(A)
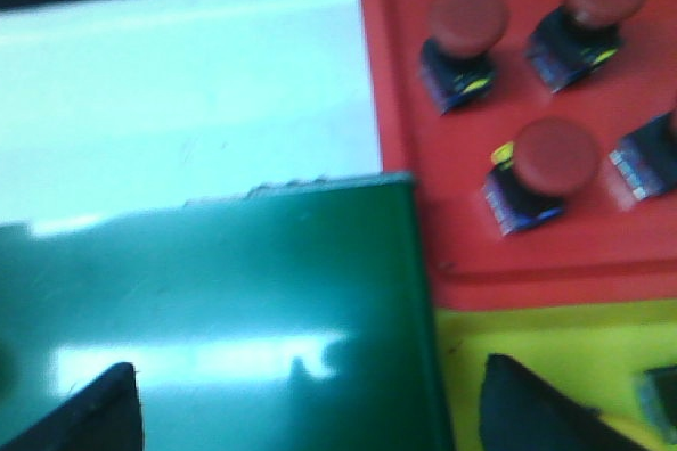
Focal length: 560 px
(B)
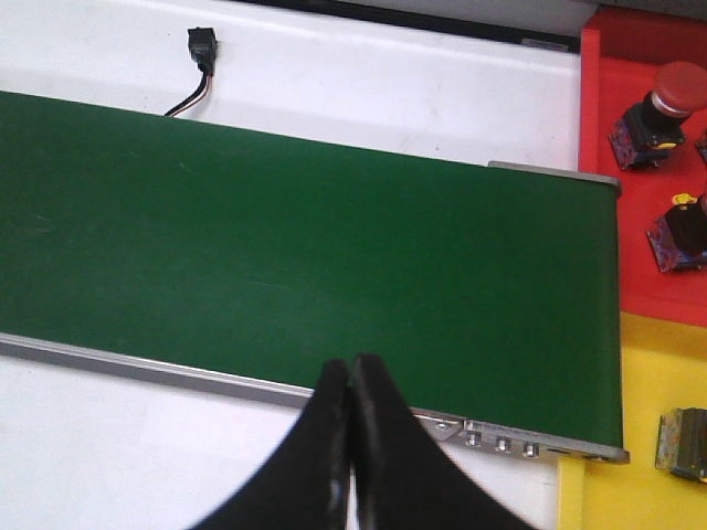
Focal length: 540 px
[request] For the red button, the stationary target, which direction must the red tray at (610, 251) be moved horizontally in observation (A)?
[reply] left
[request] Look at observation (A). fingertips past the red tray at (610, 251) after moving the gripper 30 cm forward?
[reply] yes
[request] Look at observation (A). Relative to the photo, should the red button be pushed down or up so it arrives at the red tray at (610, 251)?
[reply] down
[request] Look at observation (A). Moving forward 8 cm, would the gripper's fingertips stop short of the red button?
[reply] yes
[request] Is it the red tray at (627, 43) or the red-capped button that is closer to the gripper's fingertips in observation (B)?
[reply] the red-capped button
